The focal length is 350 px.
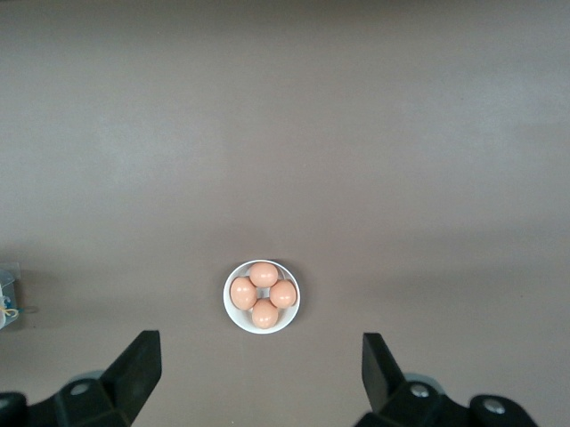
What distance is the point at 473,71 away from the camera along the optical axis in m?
0.53

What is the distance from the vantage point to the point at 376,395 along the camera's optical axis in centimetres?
12.4

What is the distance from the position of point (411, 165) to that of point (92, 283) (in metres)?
0.57

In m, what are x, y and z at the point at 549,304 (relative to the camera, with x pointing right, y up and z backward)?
(0.432, -0.148, -0.562)

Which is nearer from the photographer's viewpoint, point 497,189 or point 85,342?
point 497,189

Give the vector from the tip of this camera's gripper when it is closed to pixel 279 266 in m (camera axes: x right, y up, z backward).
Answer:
(-0.002, -0.020, -0.373)

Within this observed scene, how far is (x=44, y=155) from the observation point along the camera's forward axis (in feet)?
1.84

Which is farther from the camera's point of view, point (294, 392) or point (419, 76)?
point (294, 392)

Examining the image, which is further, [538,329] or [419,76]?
[538,329]

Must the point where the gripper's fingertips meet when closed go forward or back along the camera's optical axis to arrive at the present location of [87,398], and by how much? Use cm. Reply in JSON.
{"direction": "back", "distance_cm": 6.2}

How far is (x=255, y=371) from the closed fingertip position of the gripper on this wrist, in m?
0.48

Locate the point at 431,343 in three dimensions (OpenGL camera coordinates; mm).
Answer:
(243, -218, -577)

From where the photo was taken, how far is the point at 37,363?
23.88 inches

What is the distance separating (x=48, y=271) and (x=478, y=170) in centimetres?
73.4

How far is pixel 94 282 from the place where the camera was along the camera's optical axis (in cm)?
58.6

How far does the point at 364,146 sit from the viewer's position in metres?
0.54

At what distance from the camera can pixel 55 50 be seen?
54.2cm

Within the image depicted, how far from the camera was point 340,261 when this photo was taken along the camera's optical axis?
56.7 cm

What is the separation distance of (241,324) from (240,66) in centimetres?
40.4

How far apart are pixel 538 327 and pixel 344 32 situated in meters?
0.57

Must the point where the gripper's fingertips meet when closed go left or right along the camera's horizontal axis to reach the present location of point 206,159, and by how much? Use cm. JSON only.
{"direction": "left", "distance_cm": 12.0}

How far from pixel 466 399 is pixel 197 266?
0.51 meters

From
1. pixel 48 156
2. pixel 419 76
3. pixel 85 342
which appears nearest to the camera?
pixel 419 76

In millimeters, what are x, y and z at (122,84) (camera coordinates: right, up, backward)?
(-262, 209, -545)

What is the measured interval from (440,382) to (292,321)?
27.5cm

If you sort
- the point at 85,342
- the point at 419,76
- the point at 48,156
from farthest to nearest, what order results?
the point at 85,342 → the point at 48,156 → the point at 419,76

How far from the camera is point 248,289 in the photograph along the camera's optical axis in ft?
1.74
